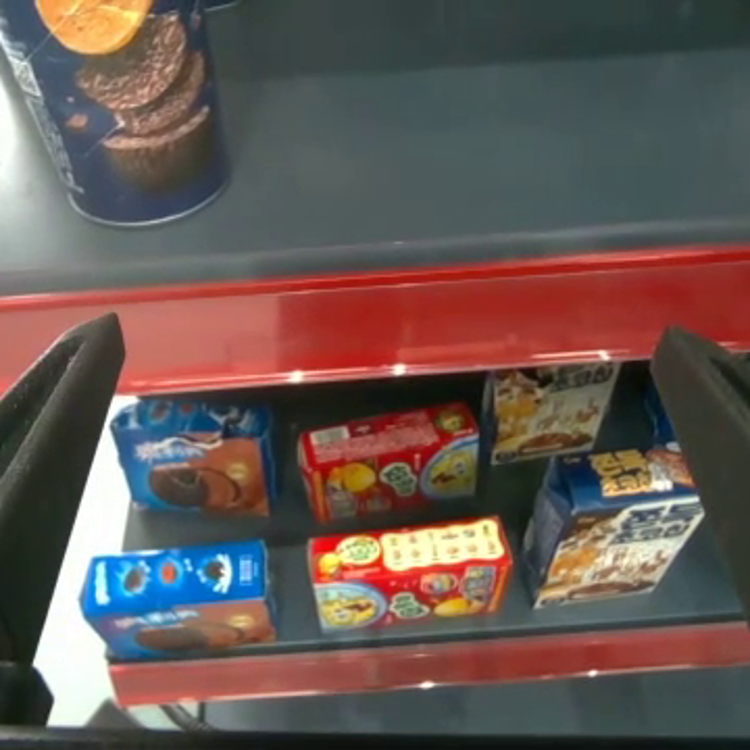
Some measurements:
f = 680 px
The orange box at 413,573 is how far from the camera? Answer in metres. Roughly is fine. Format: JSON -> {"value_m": 0.50}
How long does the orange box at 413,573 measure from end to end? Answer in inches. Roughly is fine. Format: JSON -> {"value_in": 6}
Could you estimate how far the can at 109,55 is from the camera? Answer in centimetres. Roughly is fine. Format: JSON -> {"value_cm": 21}
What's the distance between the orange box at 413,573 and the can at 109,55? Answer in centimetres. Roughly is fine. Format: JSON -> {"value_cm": 40}
